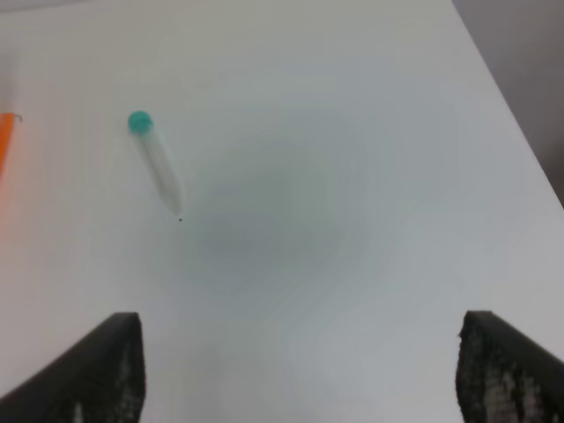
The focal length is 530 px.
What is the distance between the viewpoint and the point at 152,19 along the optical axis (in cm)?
61.4

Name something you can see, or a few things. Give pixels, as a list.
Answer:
- rack (4, 140)

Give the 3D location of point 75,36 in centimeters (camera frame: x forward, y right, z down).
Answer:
(60.3, -23.0, -20.1)

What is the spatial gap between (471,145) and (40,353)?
0.446 metres

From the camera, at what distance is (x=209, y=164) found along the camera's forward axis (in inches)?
18.99

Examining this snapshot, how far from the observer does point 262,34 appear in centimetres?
58.7

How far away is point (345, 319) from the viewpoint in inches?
15.29

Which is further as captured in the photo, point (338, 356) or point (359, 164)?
point (359, 164)

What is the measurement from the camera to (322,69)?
54.9 cm

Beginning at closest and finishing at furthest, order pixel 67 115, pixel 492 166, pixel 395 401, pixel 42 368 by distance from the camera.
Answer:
pixel 42 368
pixel 395 401
pixel 492 166
pixel 67 115

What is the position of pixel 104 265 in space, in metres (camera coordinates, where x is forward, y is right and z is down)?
(0.426, -0.140, 0.040)

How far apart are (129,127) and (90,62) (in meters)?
0.115

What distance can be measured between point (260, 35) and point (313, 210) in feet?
0.800

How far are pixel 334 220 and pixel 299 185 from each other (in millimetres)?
48

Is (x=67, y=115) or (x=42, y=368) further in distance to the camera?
(x=67, y=115)

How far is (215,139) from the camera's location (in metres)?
0.500

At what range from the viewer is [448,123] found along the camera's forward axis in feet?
1.624

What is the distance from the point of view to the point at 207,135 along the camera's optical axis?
503mm
